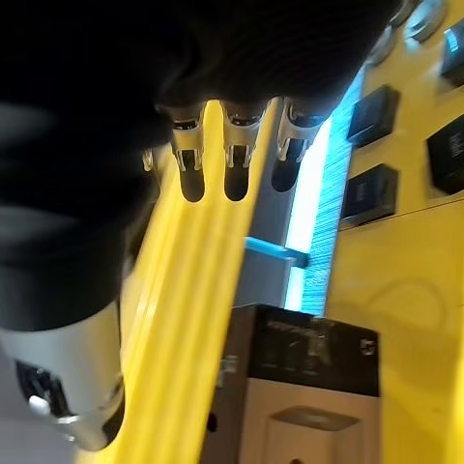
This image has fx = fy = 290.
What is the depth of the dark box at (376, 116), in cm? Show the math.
Physical span ~ 9.9 cm
Endpoints: (354, 111), (393, 121)
Span in the image = sqrt((393 - 354)**2 + (121 - 111)**2) = 40 px
Depth = focal length * physical span / span in the image = 290 * 9.9 / 40 = 71.8 cm
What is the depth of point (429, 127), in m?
0.56
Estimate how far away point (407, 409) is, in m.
0.46
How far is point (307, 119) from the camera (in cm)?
10.6
